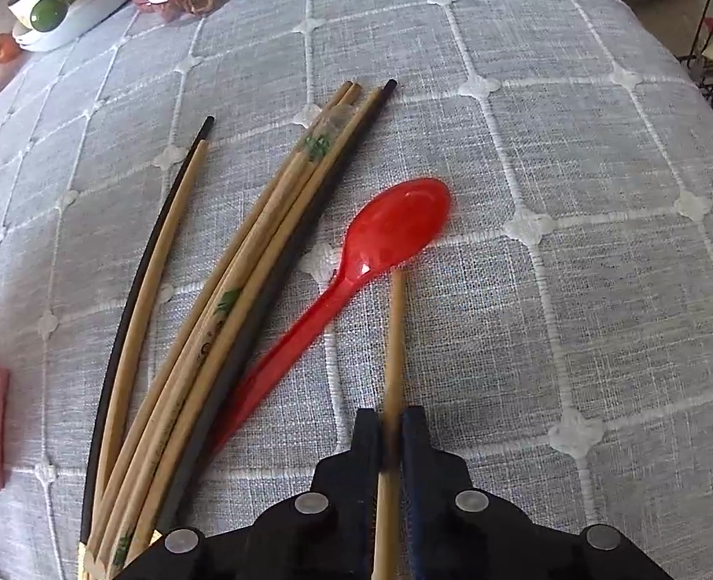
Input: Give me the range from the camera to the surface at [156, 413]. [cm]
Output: approx. 13.3 centimetres
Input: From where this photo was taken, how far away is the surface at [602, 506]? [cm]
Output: approx. 10.0 centimetres
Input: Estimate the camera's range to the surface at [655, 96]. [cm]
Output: approx. 14.3 centimetres
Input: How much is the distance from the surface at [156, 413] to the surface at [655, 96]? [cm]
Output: approx. 24.4 centimetres
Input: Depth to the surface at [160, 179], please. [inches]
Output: approx. 7.1 inches
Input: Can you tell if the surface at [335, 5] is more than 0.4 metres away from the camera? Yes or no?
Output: no
